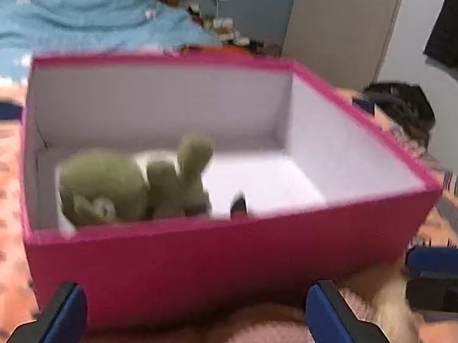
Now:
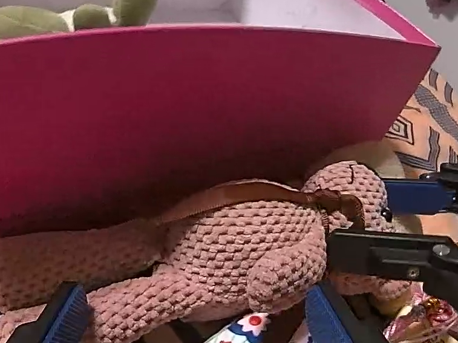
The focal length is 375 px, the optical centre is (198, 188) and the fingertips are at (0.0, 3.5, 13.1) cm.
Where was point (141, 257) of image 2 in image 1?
out of view
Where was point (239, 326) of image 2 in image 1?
out of view
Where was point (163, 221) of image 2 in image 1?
[205, 334]
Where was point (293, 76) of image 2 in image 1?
[316, 240]
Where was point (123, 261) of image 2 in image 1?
out of view
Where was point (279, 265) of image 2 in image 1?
out of view
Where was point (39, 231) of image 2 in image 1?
[115, 337]
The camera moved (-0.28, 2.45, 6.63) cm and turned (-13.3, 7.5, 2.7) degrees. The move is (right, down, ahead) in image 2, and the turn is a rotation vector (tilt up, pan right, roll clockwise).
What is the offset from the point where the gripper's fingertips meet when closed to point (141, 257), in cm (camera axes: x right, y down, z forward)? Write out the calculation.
Same point in image 1: out of view, so can't triangulate
Depth by eye ≈ 14.1 cm
Right of the camera = (x − centre x) × depth ÷ focal length = (141 − 198) × 14.1 ÷ 375 = -2.1 cm
Down from the camera = (y − centre y) × depth ÷ focal length = (257 − 188) × 14.1 ÷ 375 = 2.6 cm
Offset = (right, down, depth) − fingertips = (-2.1, 2.6, 14.1) − (0.0, 3.5, 13.1) = (-2.1, -0.9, 1.0) cm
If I closed now, would that point be between the fingertips? maybe
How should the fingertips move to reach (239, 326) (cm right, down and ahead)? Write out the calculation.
Same point in image 1: out of view, so can't triangulate
Depth by eye ≈ 13.6 cm
Right of the camera ≈ 1.6 cm
Down from the camera ≈ 5.3 cm
Offset = (right, down, depth) − fingertips = (1.6, 5.3, 13.6) − (0.0, 3.5, 13.1) = (1.6, 1.8, 0.5) cm
If I closed now, would that point be between the fingertips? no
